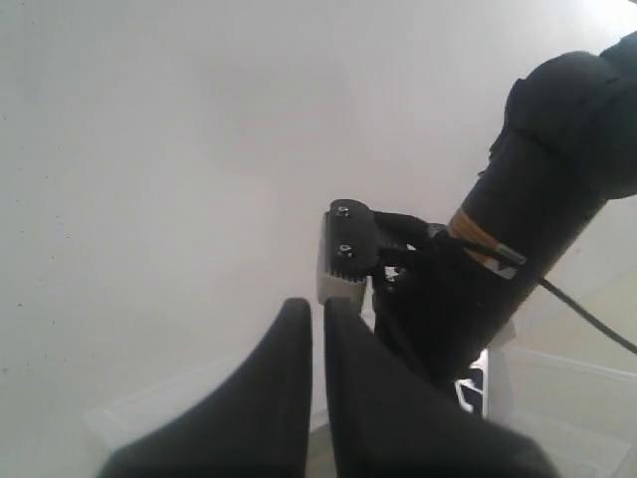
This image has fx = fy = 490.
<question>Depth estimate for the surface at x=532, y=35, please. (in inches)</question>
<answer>Roughly 38.0 in from the viewpoint.</answer>
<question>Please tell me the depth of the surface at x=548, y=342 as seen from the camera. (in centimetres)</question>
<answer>Approximately 97.5 cm.</answer>
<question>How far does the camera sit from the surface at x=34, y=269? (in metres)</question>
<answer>Depth: 0.500 m.</answer>
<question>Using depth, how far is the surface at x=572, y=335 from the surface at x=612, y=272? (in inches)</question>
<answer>About 15.3 in apart.</answer>
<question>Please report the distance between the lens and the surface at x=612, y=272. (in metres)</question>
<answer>The surface at x=612, y=272 sits about 1.268 m away.</answer>
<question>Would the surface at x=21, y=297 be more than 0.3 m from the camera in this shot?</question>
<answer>yes</answer>
